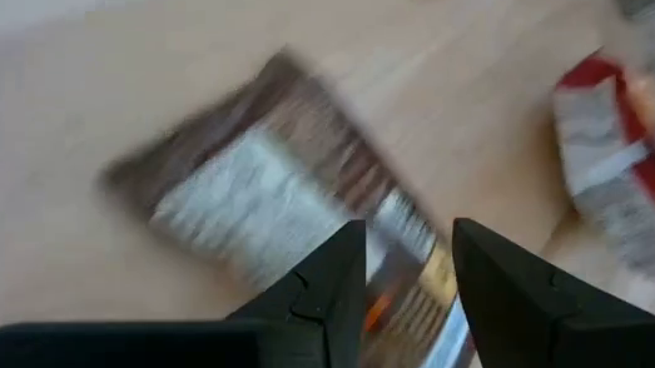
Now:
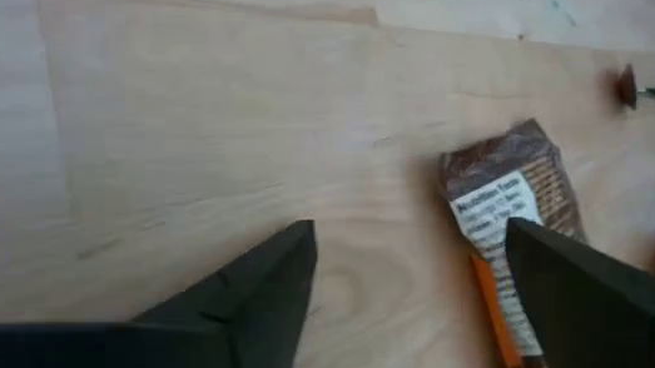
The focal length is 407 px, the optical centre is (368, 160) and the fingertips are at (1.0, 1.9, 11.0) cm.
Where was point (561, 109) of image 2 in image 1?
[346, 13]
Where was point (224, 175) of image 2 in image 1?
out of view
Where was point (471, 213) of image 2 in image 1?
[181, 219]
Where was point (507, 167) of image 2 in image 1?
[235, 135]
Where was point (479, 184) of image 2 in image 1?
[183, 177]
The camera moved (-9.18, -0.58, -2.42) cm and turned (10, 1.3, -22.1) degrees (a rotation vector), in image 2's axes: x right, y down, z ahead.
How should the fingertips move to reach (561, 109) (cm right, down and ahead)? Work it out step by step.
In image 1: (346, 13)
Lens distortion: small
Corrected for the turn = (346, 13) rotated by (-10, -1.3, 22.1) degrees = (379, 88)
Disparity in x = 379 - 561 = -182 px
Pixels from centre = 379 - 368 = 11 px
Depth = (focal length * move right - pixels from centre * move ahead) / disparity = (407 * (-9.18) - 11 * (-2.42)) / (-182) = (-3736.26 - (-26.62)) / (-182) = -3709.64 / (-182) = 20.4 cm
Right of the camera = (x - centre x) * depth / focal length = (561 - 368) * 20.4 / 407 = 9.7 cm
Down from the camera = (y - centre y) * depth / focal length = (109 - 160) * 20.4 / 407 = -2.6 cm
From the fingertips = (right, down, depth) - fingertips = (9.7, -2.6, 20.4) - (1.0, 1.9, 11.0) = (8.7, -4.5, 9.4) cm
Would closing now pinch that exact spot? no
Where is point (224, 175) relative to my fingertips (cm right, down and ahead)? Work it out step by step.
In image 1: out of view, so can't triangulate
Depth by eye ~ 9.6 cm
Right of the camera = (x - centre x) * depth / focal length = (224 - 368) * 9.6 / 407 = -3.4 cm
Down from the camera = (y - centre y) * depth / focal length = (175 - 160) * 9.6 / 407 = 0.4 cm
From the fingertips = (right, down, depth) - fingertips = (-3.4, 0.4, 9.6) - (1.0, 1.9, 11.0) = (-4.4, -1.5, -1.4) cm
Would closing now pinch that exact spot? no
